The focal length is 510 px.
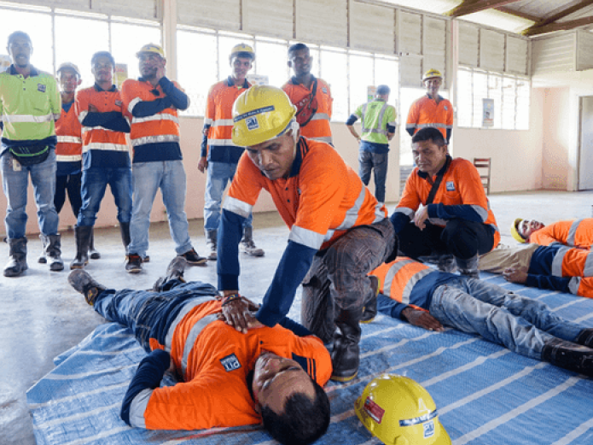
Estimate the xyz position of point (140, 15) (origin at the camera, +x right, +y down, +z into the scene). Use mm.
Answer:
(-2138, -2822, 6803)

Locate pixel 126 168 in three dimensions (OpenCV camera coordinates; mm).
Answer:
(-1481, -468, 4319)

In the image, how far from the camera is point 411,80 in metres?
10.4

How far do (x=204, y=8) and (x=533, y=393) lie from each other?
6.94 meters

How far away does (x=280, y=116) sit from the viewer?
1.88 metres

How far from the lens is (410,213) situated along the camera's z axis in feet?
11.7

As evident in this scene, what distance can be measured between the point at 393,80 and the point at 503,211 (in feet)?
11.1

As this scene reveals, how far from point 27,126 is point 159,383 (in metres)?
2.95

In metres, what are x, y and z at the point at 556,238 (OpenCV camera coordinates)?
(2.09, 0.13, 4.43)

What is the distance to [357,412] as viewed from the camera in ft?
5.84

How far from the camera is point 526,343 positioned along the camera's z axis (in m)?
2.36

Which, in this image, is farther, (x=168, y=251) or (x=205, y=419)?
(x=168, y=251)

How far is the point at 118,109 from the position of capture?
14.1 ft

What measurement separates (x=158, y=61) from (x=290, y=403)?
3316mm

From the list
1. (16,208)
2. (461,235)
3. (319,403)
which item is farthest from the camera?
(16,208)

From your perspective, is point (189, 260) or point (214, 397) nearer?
point (214, 397)

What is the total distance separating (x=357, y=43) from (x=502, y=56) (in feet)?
15.8

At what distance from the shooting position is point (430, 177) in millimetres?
3437

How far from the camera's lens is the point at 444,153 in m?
3.36

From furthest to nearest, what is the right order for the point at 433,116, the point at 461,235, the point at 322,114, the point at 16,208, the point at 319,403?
the point at 433,116 > the point at 322,114 > the point at 16,208 > the point at 461,235 > the point at 319,403

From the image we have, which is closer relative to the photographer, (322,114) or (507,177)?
(322,114)

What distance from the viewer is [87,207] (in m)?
4.23

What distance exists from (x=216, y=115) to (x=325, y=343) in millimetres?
2657
